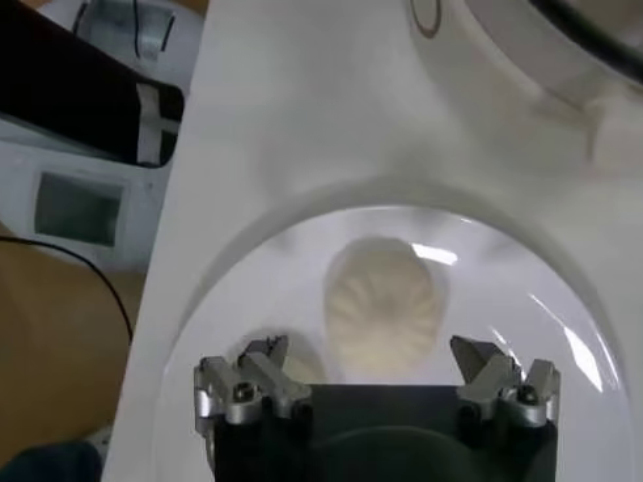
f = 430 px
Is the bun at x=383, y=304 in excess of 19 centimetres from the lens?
Yes
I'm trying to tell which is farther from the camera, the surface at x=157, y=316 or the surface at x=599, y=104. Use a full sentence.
Of the surface at x=157, y=316 and the surface at x=599, y=104, the more remote from the camera is the surface at x=157, y=316.
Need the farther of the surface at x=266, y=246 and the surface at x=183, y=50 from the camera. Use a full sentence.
Between the surface at x=266, y=246 and the surface at x=183, y=50, the object deeper in the scene is the surface at x=183, y=50.
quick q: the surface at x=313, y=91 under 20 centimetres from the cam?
No
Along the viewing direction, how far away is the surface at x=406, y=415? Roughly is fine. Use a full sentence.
The distance from the camera to the surface at x=406, y=415 is 15 centimetres.
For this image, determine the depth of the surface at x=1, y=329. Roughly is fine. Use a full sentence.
The depth of the surface at x=1, y=329 is 113 centimetres.
